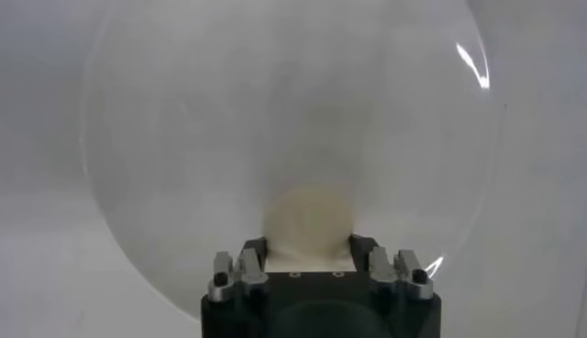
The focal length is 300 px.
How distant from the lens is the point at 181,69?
205 mm

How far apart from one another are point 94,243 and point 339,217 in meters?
0.180

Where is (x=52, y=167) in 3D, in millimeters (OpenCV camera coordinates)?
(-165, -5, 203)

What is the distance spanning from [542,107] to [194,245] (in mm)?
352

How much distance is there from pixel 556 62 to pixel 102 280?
1.466ft

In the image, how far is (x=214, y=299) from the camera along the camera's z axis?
142mm

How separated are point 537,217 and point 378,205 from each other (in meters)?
0.198

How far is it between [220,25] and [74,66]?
0.100 m

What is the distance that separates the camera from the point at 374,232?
0.260 meters

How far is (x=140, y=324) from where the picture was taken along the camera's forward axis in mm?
230

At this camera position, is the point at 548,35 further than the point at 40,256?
Yes

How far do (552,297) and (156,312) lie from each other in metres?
0.417

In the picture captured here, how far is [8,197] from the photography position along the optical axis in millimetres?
199

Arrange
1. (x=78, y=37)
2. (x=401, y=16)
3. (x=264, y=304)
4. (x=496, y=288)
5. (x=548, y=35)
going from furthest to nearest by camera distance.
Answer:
(x=496, y=288) → (x=548, y=35) → (x=401, y=16) → (x=78, y=37) → (x=264, y=304)

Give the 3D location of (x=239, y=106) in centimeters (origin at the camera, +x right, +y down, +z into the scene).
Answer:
(-4.1, -5.0, 22.0)

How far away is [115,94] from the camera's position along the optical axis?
19.5cm

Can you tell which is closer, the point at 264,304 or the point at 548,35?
the point at 264,304

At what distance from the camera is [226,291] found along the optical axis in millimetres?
143

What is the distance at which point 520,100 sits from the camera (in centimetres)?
29.0

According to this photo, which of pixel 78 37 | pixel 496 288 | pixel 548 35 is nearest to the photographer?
pixel 78 37

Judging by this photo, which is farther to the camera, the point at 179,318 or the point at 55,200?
the point at 179,318

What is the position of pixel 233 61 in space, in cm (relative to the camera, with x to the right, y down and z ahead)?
(-4.4, -8.1, 21.4)

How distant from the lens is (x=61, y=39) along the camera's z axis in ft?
0.638
